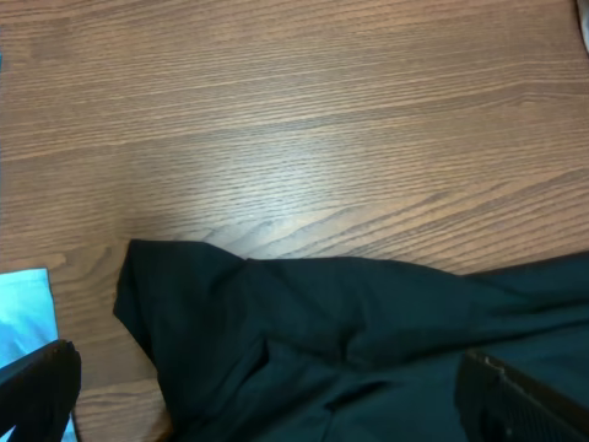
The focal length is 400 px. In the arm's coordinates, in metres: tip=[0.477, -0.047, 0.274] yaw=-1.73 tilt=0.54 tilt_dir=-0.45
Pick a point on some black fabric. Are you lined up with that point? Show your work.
Black fabric: at (306, 349)
Where the gripper would land: (218, 276)
Error right in the picture ≈ 0.082 m
Error up in the picture ≈ -0.068 m
Picture right, in the arm's axes = (cos(yaw), sin(yaw)) = (cos(-1.73), sin(-1.73)) = (-0.159, -0.987)
Picture up, in the arm's axes = (-sin(yaw), cos(yaw)) = (0.987, -0.159)
Move = error right × picture right + error up × picture up = 0.082 × (-0.159, -0.987) + (-0.068) × (0.987, -0.159) = (-0.080, -0.070) m
Goal = tip + move = (0.477, -0.047) + (-0.080, -0.070) = (0.397, -0.117) m
Length of the move = √((-0.080)² + (-0.070)²) = 0.106 m
Lined up (within 0.02 m)? 0.106 ≥ 0.02, so no
